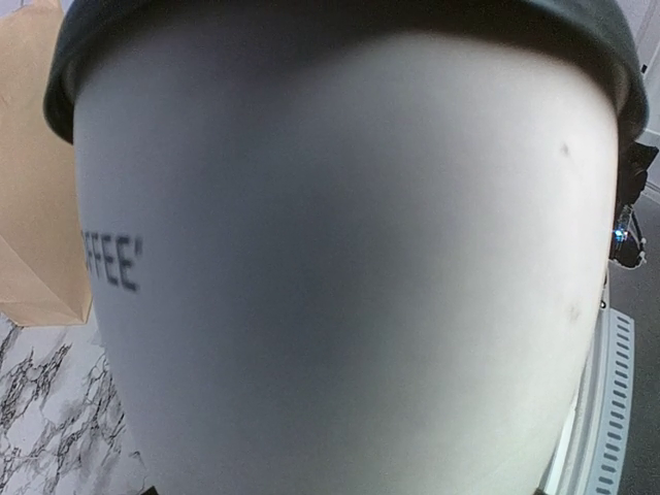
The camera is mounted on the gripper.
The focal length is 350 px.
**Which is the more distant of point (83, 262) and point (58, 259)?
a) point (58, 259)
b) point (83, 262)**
b

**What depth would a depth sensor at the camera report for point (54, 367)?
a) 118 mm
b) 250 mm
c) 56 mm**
b

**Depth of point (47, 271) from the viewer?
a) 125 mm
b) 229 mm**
b

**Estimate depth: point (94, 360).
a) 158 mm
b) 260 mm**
b

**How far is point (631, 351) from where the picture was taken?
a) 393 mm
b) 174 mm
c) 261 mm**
c

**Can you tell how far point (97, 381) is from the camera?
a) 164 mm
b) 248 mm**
b

